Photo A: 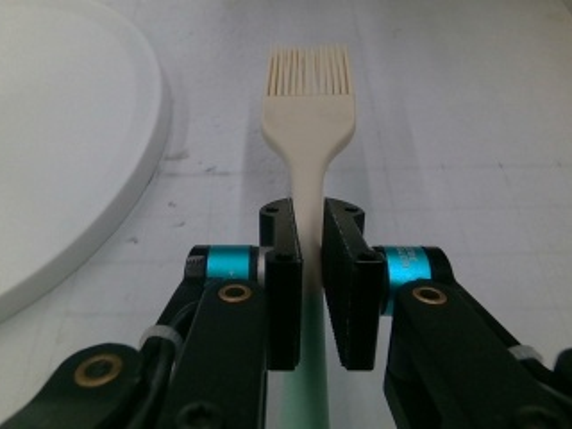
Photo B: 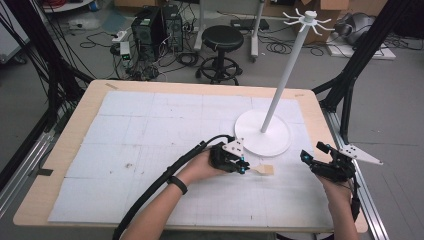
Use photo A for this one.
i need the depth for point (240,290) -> 68 mm
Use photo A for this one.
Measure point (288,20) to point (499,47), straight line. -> 113 mm
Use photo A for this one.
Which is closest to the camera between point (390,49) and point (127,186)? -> Point (127,186)
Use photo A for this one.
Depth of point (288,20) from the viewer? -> 220 mm
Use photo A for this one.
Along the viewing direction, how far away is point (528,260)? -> 142 mm
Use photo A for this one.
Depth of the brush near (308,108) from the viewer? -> 135 mm
